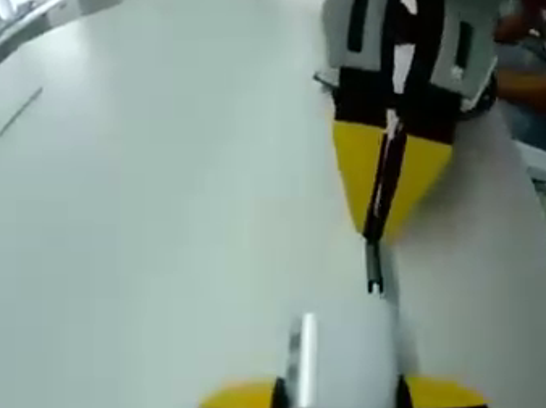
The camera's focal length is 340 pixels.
**Question:** Can you tell how much farther the camera is from point x=71, y=291 than from the white charger adapter at x=343, y=374?
**Answer:** About 0.082 meters

**Question:** Quick one: depth of point x=220, y=205?
**Answer:** About 0.194 meters

**Question:** How far does point x=346, y=134 lie from the point of view of this shot?
**Answer:** About 0.135 meters

**Question:** Depth to the large white round table at x=118, y=239, please.
**Answer:** About 0.191 meters

**Question:** Depth of point x=404, y=134 from the viewer?
**Answer:** About 0.133 meters

**Question:** i need the depth for point x=480, y=165
**Answer:** About 0.182 meters

**Question:** Point x=385, y=55 further away than point x=472, y=170? Reply YES or NO.
**Answer:** NO

